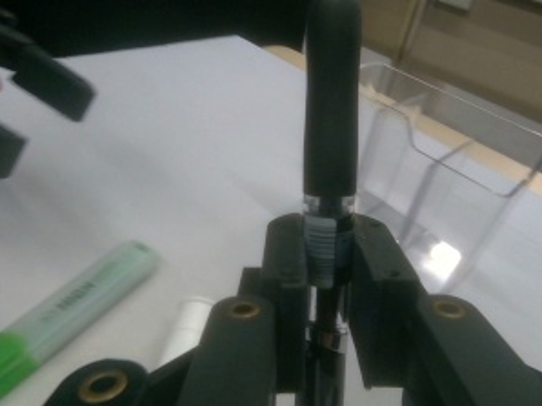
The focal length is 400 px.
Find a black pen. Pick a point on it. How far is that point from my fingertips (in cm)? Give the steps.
Where the fingertips would meet: pixel (319, 241), depth ≈ 11.2 cm
Black pen: pixel (333, 117), depth ≈ 8.5 cm
Forward = object depth − fingertip depth = 8.5 − 11.2 = -2.7 cm
Right of the fingertips ≈ 0.1 cm
Down from the fingertips ≈ -2.8 cm
Straight-line distance = √(forward² + right² + down²) = √((-2.7)² + 0.1² + (-2.8)²) = 3.9 cm
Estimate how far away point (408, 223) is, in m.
0.244
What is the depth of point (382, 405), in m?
0.196
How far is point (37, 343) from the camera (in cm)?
17.9
